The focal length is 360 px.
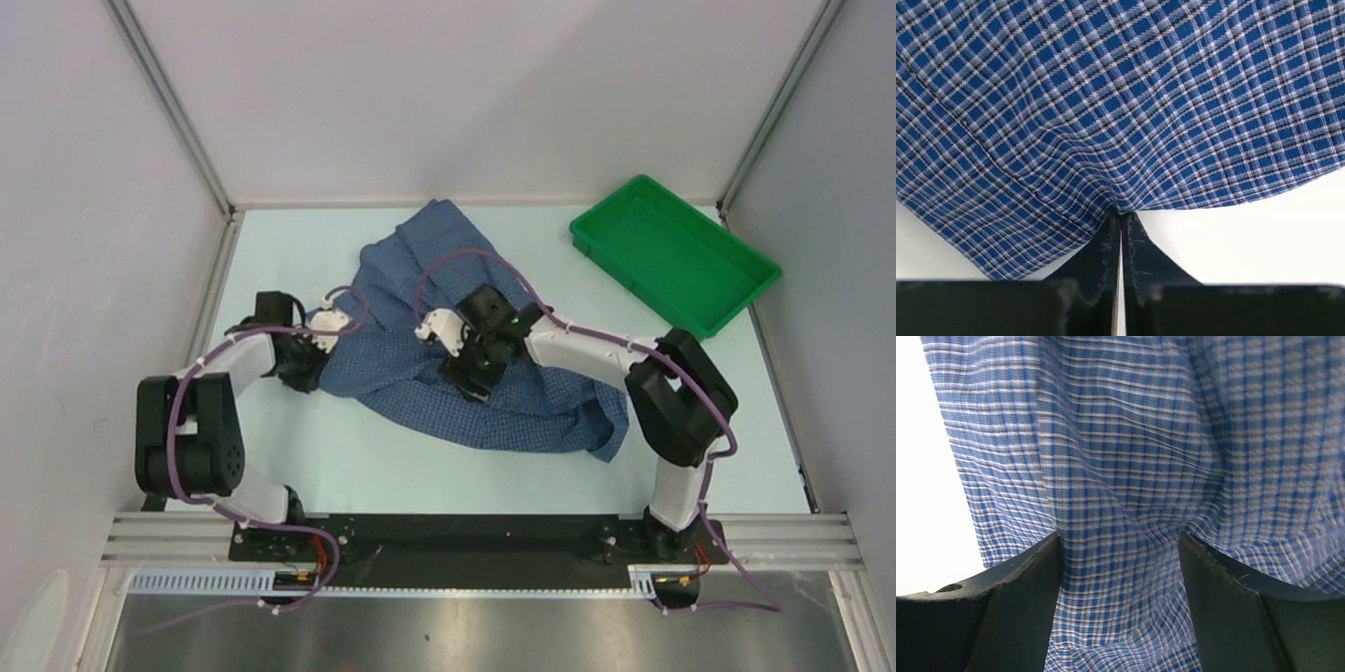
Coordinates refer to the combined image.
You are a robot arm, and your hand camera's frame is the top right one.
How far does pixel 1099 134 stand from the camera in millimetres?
126

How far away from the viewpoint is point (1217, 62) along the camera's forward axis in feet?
0.40

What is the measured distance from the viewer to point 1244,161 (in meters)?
0.13

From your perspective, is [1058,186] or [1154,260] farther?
[1058,186]

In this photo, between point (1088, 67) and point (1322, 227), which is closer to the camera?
point (1088, 67)

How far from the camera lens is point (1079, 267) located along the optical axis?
0.09 m

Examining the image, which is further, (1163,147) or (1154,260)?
(1163,147)

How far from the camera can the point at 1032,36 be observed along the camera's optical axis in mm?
116

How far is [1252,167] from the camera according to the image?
13.4 cm

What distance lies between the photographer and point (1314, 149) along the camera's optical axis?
0.13 m

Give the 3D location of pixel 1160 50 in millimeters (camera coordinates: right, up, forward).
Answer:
(13, 38, 117)

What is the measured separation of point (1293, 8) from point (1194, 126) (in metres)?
0.05

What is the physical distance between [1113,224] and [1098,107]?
40 millimetres

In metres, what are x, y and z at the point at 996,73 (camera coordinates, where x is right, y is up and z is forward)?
(-0.041, 0.032, 0.122)

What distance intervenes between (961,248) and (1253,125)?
0.414ft

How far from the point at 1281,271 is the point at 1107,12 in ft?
0.44

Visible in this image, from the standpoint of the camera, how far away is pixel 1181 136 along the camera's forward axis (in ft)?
0.43
